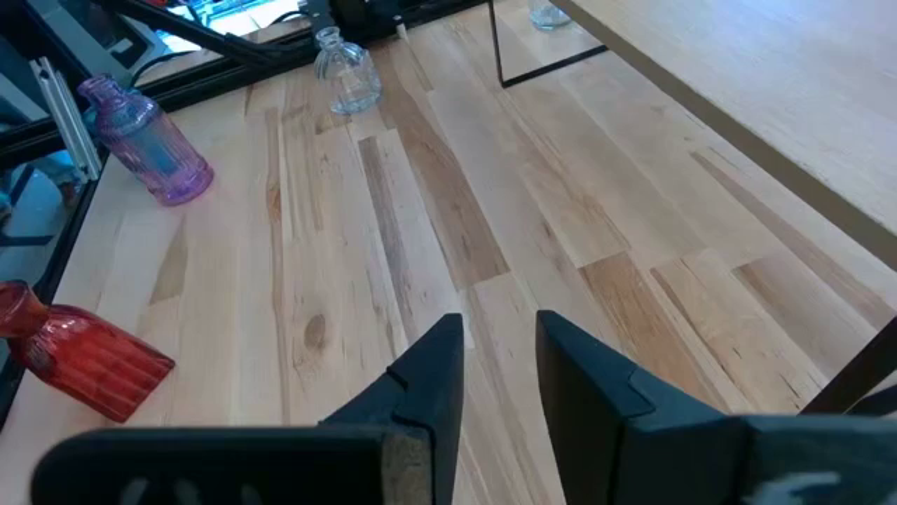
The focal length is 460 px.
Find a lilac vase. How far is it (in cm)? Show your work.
Pixel: (135, 128)
Opposite edges: (118, 158), (165, 116)
Size in the image = √((165 - 118)² + (158 - 116)²) = 63 px
Real size ≈ 6.1 cm
Depth = focal length × real size / size in the image = 460 × 6.1 / 63 = 44.5 cm
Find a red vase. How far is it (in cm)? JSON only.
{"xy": [81, 355], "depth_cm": 29.5}
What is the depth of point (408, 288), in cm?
35.1
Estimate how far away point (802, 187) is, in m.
0.166
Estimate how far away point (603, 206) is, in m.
0.363
